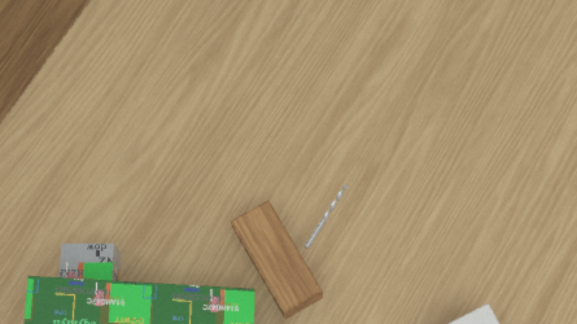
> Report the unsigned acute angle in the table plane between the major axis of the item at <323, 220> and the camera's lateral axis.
58 degrees.
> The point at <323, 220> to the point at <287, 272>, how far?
2.1 inches.
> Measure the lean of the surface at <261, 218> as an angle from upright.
90 degrees.
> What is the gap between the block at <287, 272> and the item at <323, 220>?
0.3 inches.
